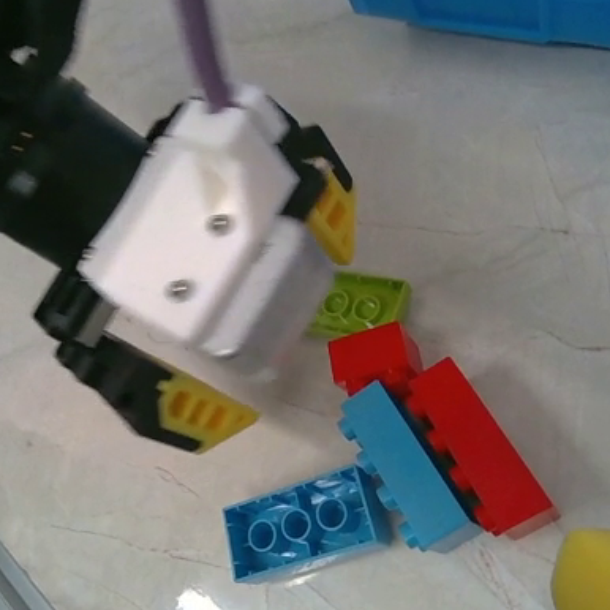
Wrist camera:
> If you guide a person sharing the camera's view toward the red lego at (466,438) by clock directions, with 12 straight ahead, is it closer to 9 o'clock or 3 o'clock?
3 o'clock
> Is it accurate to tell a viewer of this photo that the short blue brick at (308,525) sits on the left side of the red lego at (466,438)?
yes
